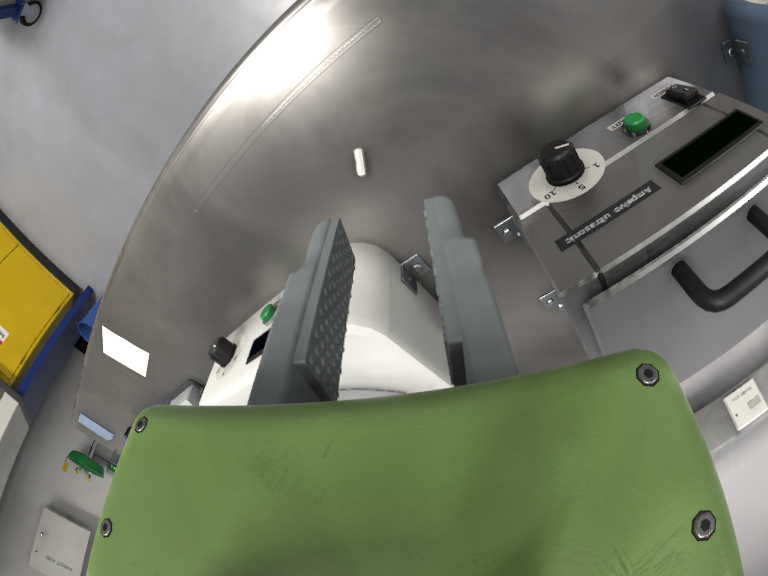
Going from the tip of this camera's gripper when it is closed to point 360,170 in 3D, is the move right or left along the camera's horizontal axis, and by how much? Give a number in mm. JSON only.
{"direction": "left", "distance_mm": 21}

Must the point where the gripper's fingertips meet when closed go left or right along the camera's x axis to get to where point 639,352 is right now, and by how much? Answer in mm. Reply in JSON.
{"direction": "right", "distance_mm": 39}

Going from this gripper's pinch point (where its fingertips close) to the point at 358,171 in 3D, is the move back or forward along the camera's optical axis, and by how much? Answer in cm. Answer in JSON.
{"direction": "forward", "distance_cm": 12.6}

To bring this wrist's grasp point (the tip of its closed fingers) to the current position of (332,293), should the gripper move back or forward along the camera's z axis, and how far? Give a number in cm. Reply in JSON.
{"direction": "back", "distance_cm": 3.8}

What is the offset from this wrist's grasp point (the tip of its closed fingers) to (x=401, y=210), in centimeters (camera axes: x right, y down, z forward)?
(1.4, -3.9, 15.8)

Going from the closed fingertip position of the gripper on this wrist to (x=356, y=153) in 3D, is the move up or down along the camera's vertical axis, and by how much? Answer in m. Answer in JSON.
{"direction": "up", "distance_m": 0.079}

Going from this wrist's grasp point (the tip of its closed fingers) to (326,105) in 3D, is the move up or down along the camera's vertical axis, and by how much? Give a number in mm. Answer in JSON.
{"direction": "up", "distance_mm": 114}

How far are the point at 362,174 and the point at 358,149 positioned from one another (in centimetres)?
2.2

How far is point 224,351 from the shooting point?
0.343 metres

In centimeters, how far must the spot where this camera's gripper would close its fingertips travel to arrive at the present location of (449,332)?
8.3

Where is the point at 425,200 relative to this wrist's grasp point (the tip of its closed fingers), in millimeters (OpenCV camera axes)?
(14, -1, -21)

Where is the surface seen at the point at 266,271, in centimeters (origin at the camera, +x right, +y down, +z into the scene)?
(-12.7, -1.8, 34.8)

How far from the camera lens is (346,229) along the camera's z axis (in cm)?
31.4

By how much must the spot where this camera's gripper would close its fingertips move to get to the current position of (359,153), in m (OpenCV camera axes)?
(-0.022, -0.078, 0.115)

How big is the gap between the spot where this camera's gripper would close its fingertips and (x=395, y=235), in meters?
0.176

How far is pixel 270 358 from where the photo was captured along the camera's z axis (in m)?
0.079

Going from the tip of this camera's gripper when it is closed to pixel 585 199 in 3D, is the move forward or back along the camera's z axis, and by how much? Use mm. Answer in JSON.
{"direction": "forward", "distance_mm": 48}

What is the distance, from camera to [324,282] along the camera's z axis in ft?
0.326
